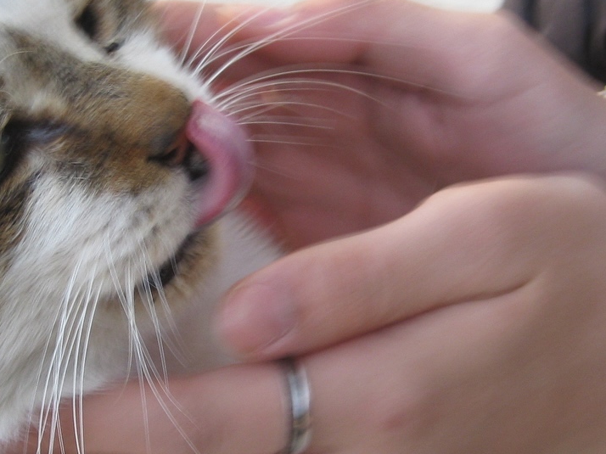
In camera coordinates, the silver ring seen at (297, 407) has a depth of 12.6 inches.
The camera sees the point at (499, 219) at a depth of 12.4 inches.
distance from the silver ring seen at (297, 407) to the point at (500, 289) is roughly 1.7 inches
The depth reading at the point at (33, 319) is 12.5 inches.
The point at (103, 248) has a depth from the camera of 12.4 inches.
